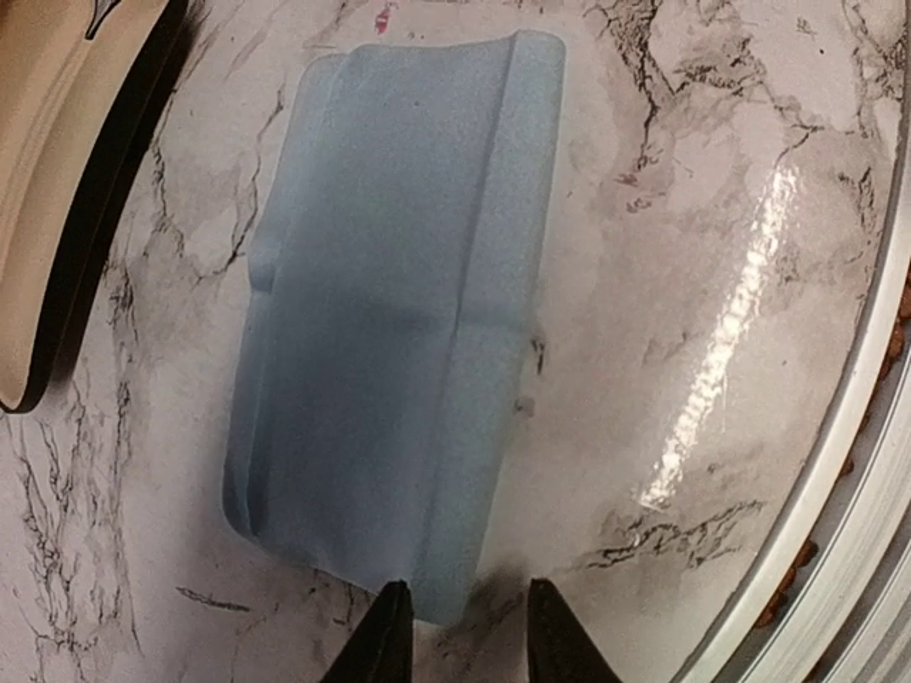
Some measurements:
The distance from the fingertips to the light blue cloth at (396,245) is 8.1 centimeters.
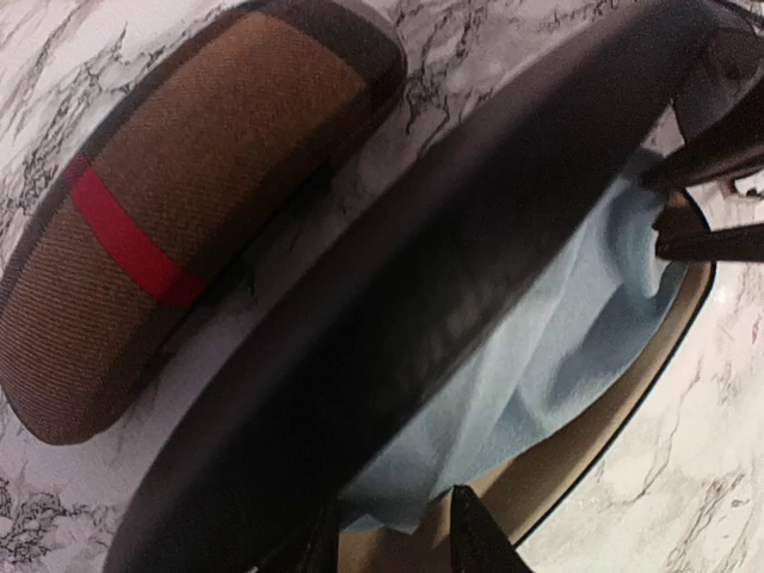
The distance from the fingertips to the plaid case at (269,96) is 10.2 centimeters.
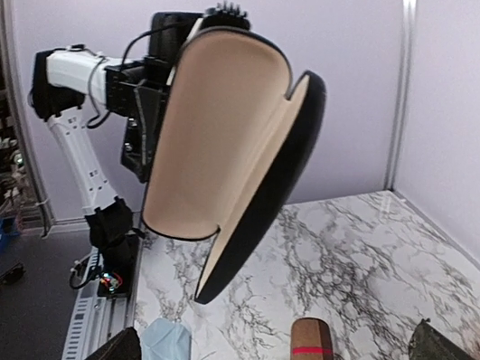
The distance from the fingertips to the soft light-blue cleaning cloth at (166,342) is 42.9 centimeters.
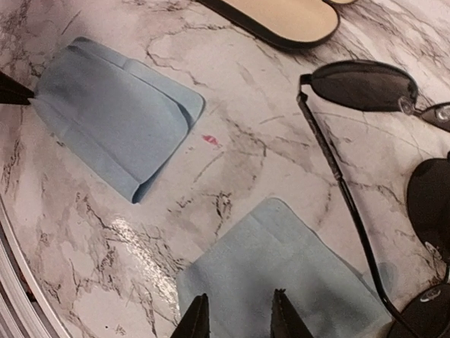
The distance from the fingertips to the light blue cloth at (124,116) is 12.4 centimeters.
